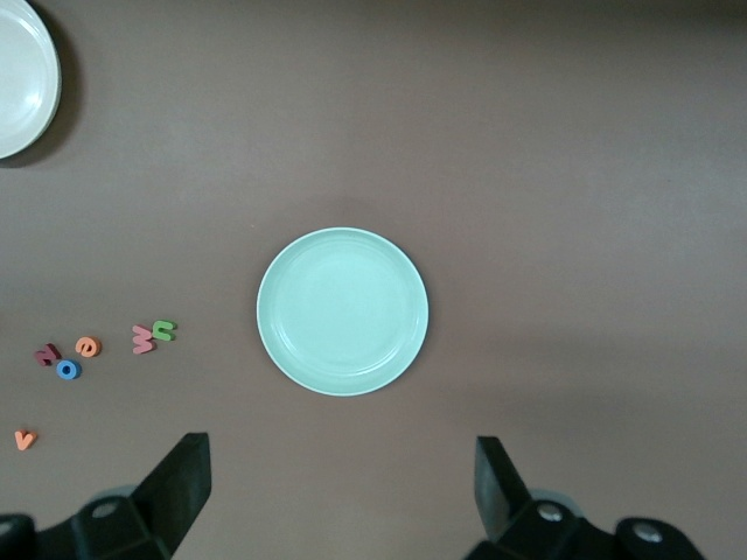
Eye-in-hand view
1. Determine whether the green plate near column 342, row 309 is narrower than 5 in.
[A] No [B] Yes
[A]
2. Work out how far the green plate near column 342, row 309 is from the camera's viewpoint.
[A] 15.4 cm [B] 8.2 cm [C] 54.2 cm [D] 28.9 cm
[C]
